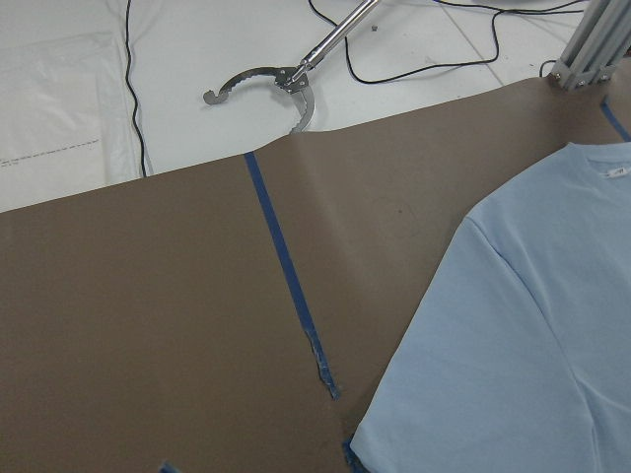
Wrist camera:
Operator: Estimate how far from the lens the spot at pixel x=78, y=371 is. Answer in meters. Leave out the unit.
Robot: 0.359
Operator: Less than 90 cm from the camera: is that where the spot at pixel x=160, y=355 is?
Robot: Yes.
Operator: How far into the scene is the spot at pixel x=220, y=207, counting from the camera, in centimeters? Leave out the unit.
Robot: 43.9
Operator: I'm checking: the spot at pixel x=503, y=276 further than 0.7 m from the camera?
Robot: No.
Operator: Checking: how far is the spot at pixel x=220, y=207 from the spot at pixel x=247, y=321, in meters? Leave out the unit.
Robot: 0.119
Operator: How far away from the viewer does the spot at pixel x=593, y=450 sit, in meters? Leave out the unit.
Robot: 0.341
